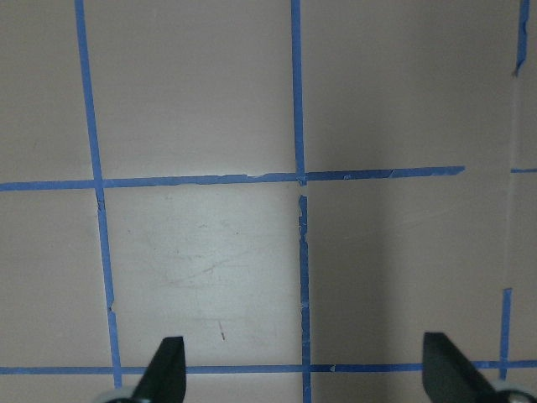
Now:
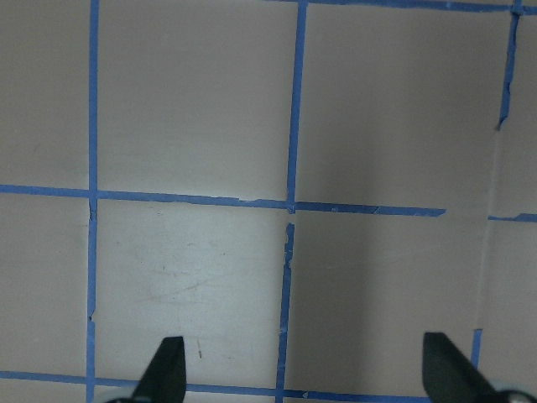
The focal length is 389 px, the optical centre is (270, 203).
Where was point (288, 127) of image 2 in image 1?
[291, 94]
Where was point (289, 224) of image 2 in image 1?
[301, 197]
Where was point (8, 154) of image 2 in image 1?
[10, 152]
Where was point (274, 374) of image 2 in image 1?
[299, 350]
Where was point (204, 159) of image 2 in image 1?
[207, 137]
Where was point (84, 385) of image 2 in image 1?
[111, 375]
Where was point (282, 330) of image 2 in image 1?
[303, 305]
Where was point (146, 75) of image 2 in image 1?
[138, 54]
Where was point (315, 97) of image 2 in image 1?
[316, 60]
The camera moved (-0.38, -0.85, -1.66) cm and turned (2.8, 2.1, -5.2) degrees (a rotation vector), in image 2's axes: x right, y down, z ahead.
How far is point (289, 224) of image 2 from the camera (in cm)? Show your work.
In image 1: (301, 197)
Lens distortion: small
Corrected for the turn = (301, 197) rotated by (-2.8, -2.1, 5.2) degrees = (286, 218)
Disparity in y = 218 - 224 = -6 px, too small to triangulate
Estimated depth ~ 47.1 cm
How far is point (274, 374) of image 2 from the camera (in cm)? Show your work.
In image 1: (299, 350)
Lens distortion: small
Corrected for the turn = (299, 350) rotated by (-2.8, -2.1, 5.2) degrees = (271, 373)
Disparity in x = 271 - 274 = -3 px, too small to triangulate
Estimated depth ~ 49.0 cm
